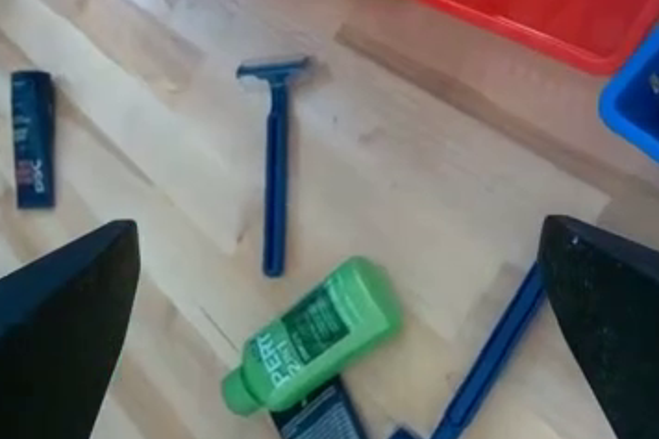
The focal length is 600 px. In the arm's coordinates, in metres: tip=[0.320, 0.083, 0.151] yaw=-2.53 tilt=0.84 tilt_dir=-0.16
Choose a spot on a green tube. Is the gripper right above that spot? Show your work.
Green tube: pixel (347, 317)
Where the gripper would land: (580, 258)
Error right in the picture ≈ -0.087 m
Error up in the picture ≈ -0.025 m
Picture right, in the arm's axes = (cos(yaw), sin(yaw)) = (cos(-2.53), sin(-2.53)) = (-0.819, -0.574)
Picture up, in the arm's axes = (-sin(yaw), cos(yaw)) = (0.574, -0.819)
Move = error right * picture right + error up * picture up = -0.087 * (-0.819, -0.574) + (-0.025) * (0.574, -0.819) = (0.057, 0.070) m
Target = tip + move = (0.320, 0.083) + (0.057, 0.070) = (0.377, 0.153) m
Length of the move = sqrt(0.057^2 + 0.070^2) = 0.090 m
Lined up (within 0.02 m)? 0.090 >= 0.02, so no
